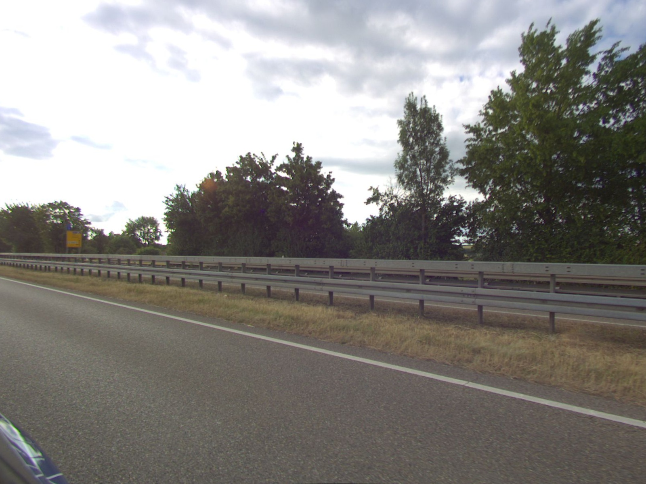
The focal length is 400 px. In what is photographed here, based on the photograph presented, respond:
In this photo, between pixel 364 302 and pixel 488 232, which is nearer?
pixel 364 302

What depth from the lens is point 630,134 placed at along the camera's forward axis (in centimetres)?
1334

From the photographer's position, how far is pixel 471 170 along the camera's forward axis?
19795mm

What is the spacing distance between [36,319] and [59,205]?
78084 millimetres

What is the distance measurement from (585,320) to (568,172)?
10.8 m

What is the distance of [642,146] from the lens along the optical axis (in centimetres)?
1380

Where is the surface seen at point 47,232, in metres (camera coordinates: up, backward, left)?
(1.73, -75.64, 49.94)

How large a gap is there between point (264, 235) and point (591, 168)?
75.9 ft

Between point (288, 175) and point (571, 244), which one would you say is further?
point (288, 175)

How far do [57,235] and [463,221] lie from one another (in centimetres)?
7077

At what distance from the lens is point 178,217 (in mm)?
40177

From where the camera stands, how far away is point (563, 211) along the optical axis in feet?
55.1

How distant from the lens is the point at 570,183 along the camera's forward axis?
668 inches

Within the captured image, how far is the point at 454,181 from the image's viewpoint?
2220 cm

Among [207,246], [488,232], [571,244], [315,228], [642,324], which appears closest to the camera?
[642,324]

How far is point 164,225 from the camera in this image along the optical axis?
40.6m

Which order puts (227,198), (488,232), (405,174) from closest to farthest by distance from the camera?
(488,232), (405,174), (227,198)

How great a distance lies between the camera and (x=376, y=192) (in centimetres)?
2413

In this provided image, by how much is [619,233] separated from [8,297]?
22.1m

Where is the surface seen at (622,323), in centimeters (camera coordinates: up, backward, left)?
(-145, -708, -544)

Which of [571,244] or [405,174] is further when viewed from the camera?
[405,174]

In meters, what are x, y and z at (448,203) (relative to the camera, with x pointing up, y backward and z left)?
(2.09, -21.91, -6.95)

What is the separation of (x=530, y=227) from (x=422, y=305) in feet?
36.9
